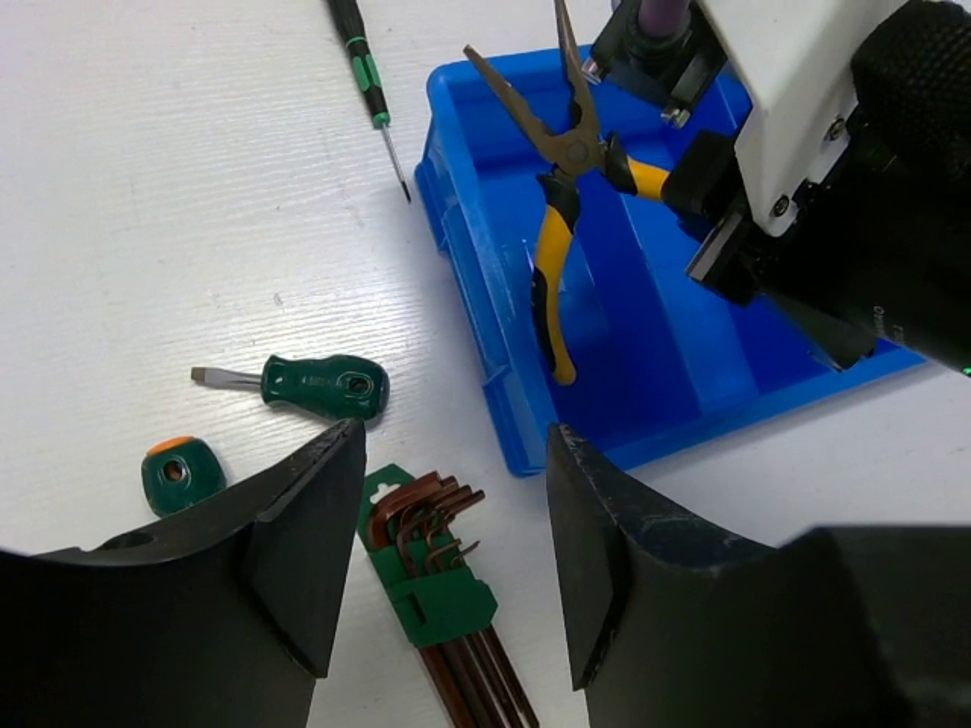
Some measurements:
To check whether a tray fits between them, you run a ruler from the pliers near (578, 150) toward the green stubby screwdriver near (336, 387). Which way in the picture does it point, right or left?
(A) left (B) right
A
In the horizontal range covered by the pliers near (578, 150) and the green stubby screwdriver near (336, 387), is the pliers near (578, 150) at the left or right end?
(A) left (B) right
B
